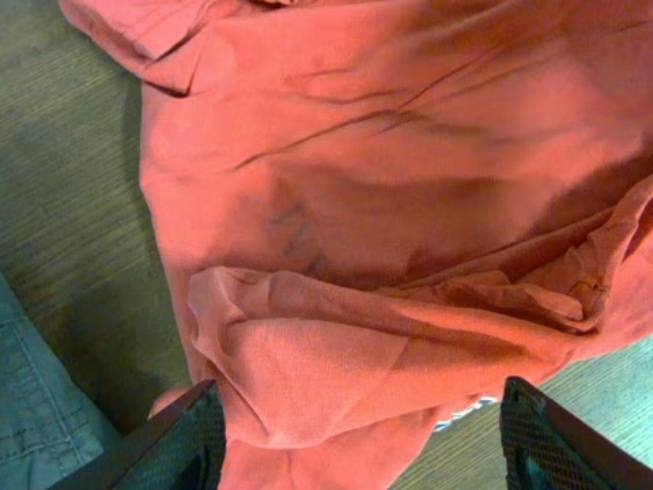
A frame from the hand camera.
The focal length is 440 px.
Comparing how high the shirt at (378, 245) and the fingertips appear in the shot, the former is higher.
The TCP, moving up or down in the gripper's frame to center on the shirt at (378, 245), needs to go 3.7 cm down.
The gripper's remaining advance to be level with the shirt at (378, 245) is 15.3 cm.
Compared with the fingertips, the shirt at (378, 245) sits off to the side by 0.8 cm to the right.
